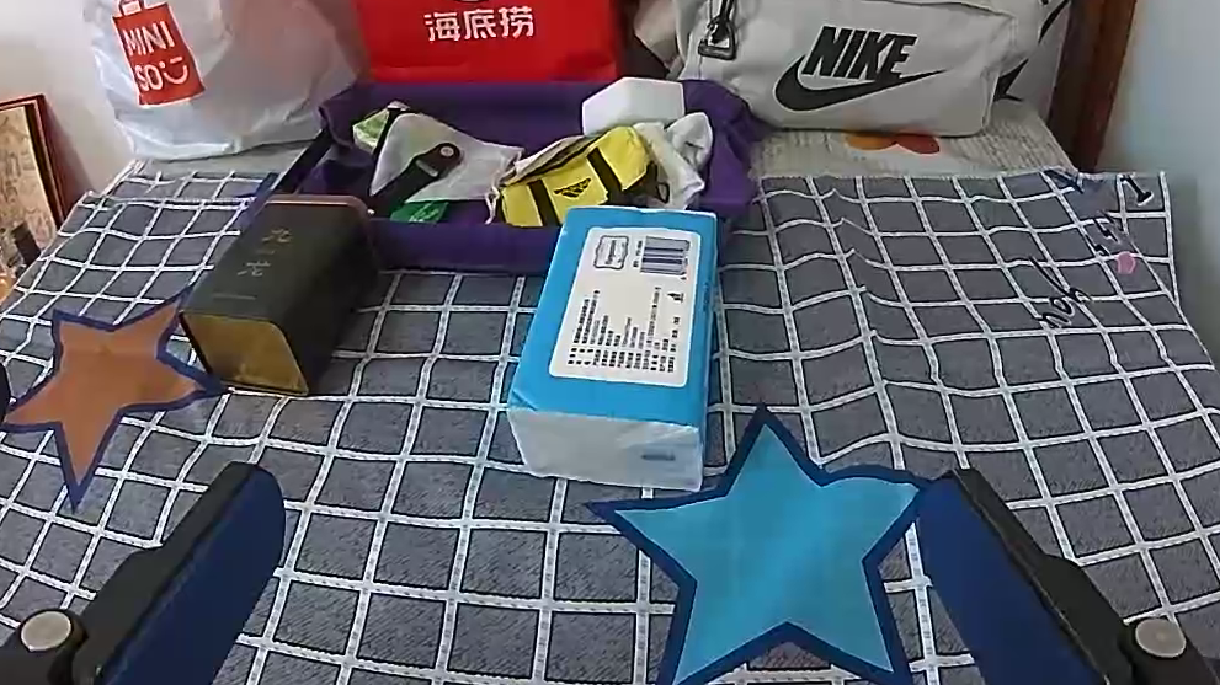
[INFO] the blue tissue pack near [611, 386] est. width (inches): 3.5
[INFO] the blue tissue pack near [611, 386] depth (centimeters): 34.2
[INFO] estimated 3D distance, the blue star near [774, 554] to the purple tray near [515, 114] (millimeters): 441
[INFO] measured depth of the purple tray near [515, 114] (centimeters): 64.5
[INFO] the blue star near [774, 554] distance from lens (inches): 12.7
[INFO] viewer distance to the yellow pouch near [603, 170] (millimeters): 521
